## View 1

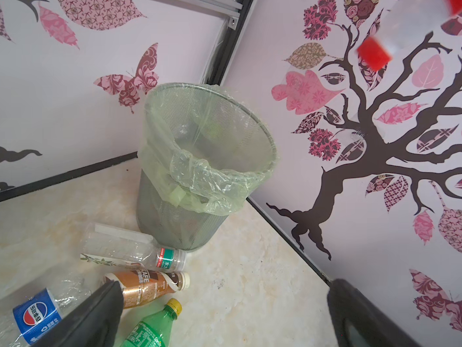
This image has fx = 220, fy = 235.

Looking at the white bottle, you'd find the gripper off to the right in this shot.
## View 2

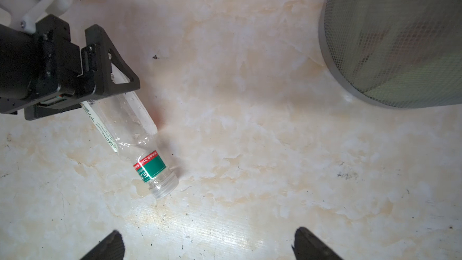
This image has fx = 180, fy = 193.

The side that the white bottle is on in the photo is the left.
